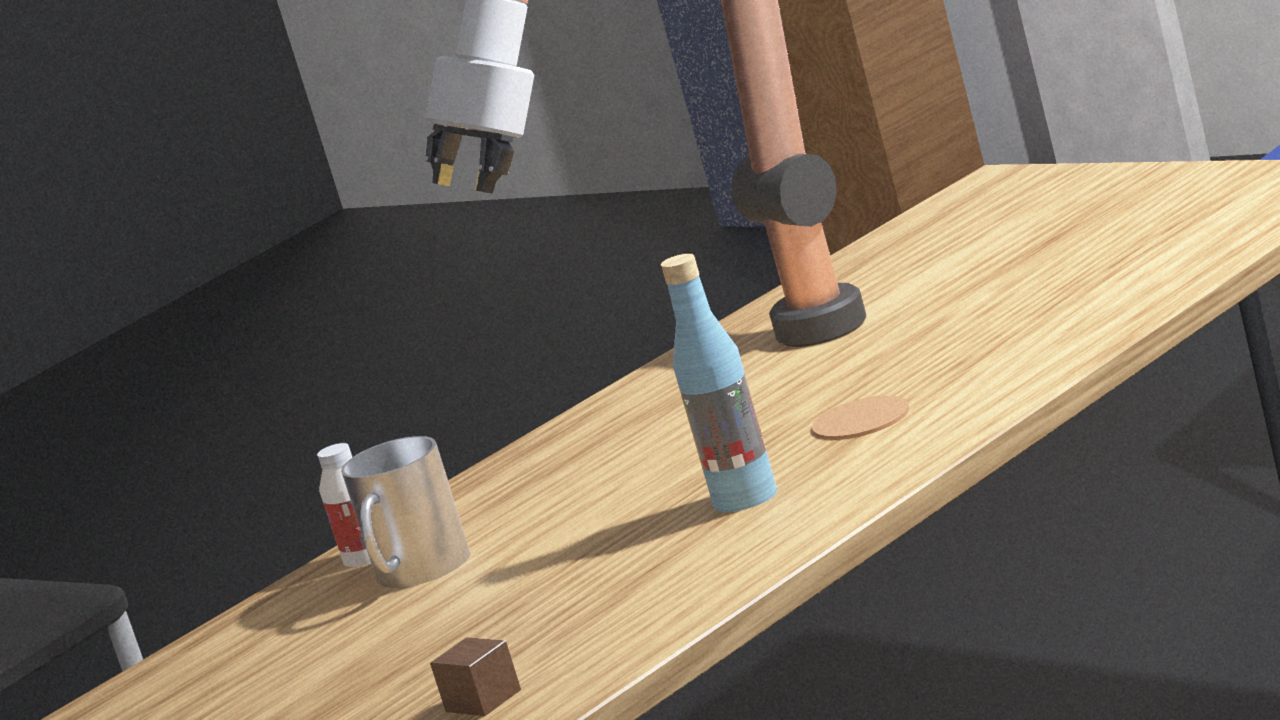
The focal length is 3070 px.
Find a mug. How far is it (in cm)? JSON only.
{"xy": [406, 512], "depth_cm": 277.3}
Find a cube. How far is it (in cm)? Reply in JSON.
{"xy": [475, 676], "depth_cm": 245.9}
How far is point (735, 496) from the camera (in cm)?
274.3
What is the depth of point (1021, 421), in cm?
277.1
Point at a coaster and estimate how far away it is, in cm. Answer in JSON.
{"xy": [860, 417], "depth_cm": 287.9}
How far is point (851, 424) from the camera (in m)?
2.867
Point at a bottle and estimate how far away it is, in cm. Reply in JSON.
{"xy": [716, 396], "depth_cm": 271.3}
